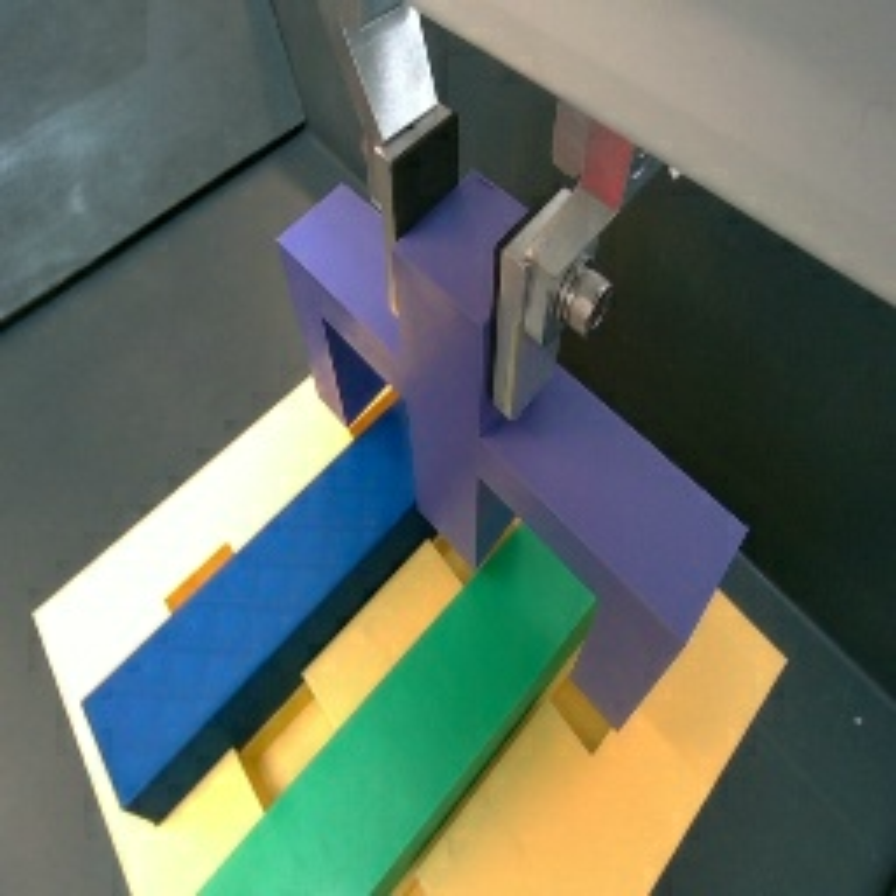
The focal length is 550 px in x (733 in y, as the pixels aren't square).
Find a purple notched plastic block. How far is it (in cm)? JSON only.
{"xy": [631, 523], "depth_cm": 13.7}
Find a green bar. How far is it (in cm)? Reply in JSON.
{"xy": [355, 820], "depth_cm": 17.7}
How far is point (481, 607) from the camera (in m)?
0.21
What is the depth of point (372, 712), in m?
0.19
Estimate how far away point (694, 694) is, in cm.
21.8
